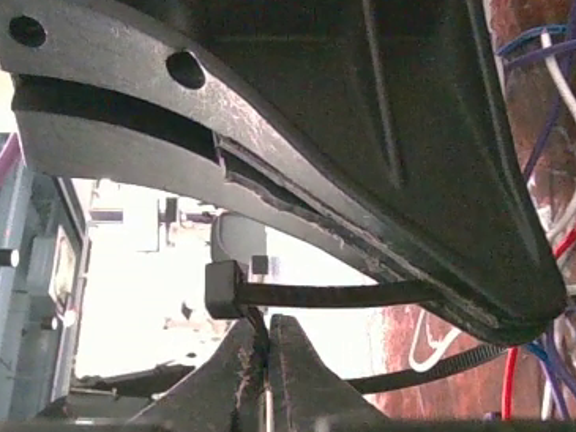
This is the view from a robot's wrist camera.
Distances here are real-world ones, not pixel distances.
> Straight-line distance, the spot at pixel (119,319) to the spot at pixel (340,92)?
Approximately 119.2 in.
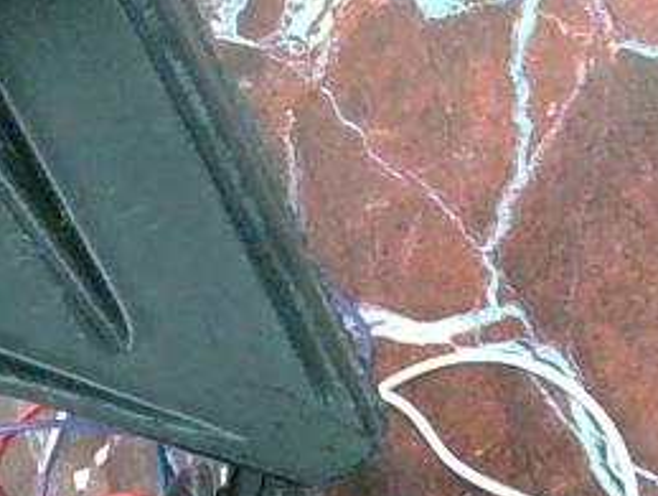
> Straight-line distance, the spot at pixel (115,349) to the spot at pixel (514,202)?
Approximately 4.4 in.
